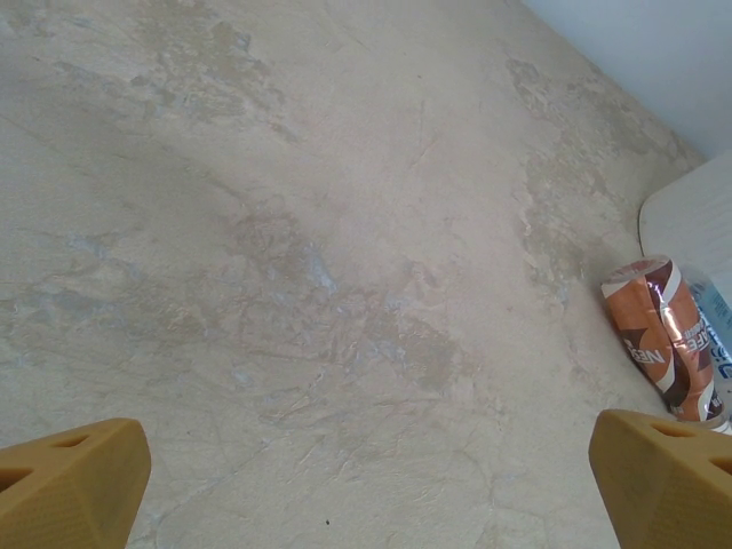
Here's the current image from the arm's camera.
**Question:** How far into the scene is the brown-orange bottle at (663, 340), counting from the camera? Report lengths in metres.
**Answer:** 0.352 meters

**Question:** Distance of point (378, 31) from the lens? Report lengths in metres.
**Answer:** 0.389 meters

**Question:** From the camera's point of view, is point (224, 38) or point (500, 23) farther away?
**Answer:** point (500, 23)

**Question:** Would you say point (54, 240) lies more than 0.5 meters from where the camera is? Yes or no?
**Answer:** no

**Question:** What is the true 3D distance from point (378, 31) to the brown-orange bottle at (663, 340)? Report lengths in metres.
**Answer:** 0.351 meters

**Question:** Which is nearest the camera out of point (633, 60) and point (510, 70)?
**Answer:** point (510, 70)

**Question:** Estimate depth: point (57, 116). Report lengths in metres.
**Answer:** 0.229 meters

